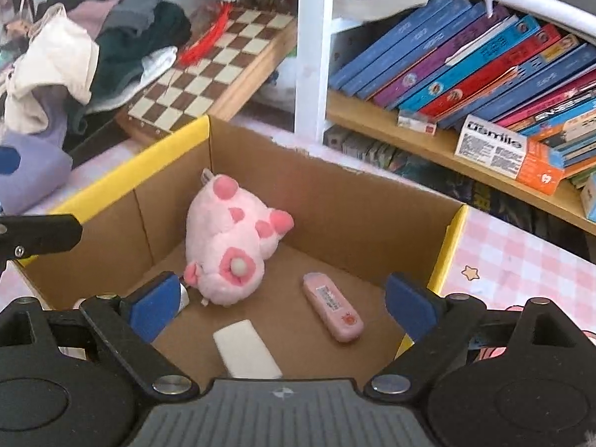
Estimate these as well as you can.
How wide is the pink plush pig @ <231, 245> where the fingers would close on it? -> I'd estimate 77 mm.
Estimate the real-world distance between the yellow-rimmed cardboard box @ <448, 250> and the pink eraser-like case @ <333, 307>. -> approx 115 mm
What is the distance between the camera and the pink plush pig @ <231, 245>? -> I'd say 287 mm.
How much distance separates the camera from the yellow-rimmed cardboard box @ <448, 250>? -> It's roughly 210 mm from the lens.
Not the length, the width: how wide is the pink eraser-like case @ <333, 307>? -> 27 mm
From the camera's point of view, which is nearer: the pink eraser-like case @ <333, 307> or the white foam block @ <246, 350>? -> The nearer one is the white foam block.
